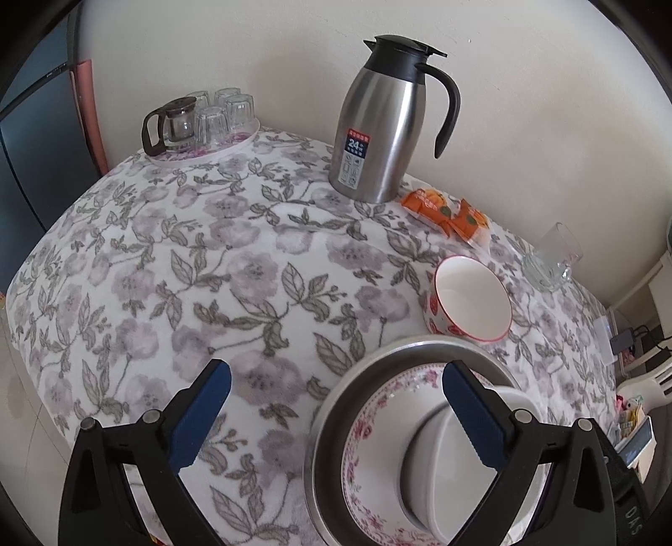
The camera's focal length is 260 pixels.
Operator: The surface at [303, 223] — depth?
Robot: 35.8cm
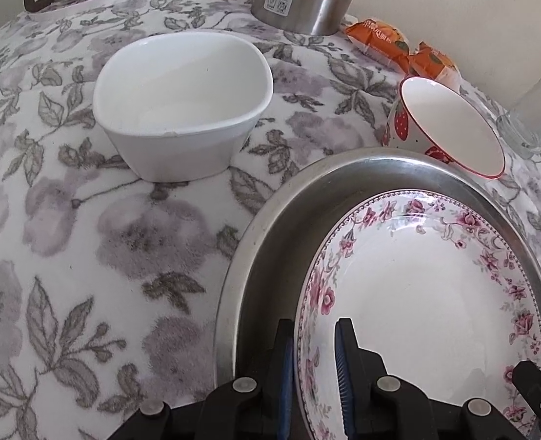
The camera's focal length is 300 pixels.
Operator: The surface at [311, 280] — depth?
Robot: 12.3cm
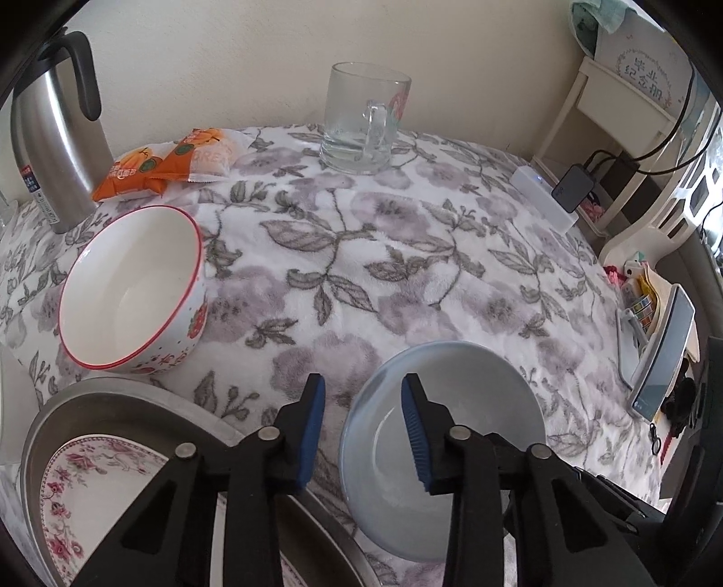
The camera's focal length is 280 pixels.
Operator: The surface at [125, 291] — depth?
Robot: 16.3cm
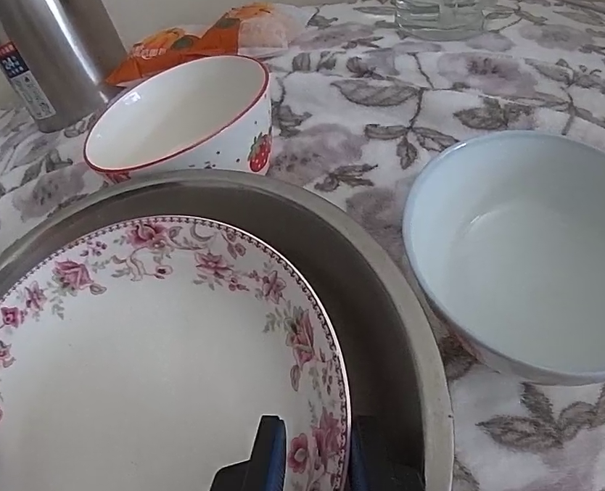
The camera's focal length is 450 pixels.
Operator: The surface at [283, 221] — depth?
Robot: 16.9cm
